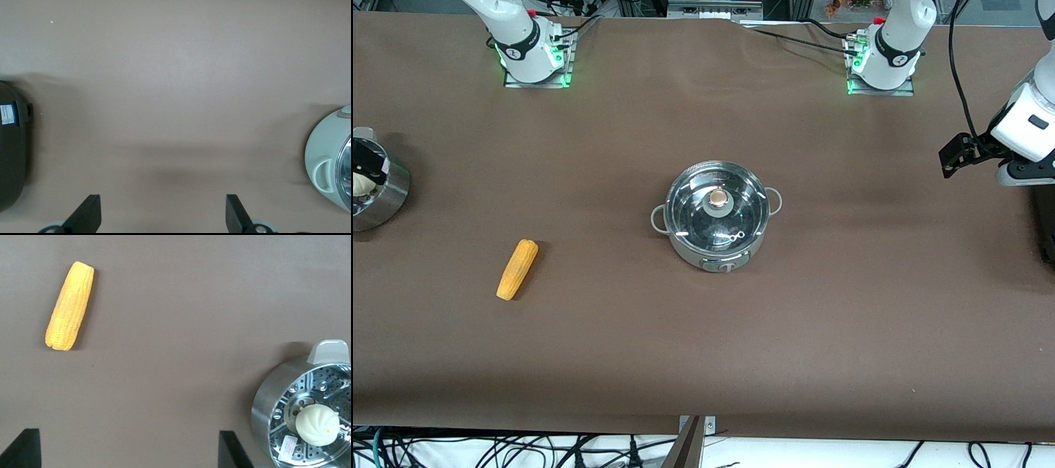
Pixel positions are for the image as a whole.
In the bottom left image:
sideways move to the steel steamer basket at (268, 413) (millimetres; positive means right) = 215
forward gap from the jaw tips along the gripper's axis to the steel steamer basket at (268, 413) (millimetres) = 346
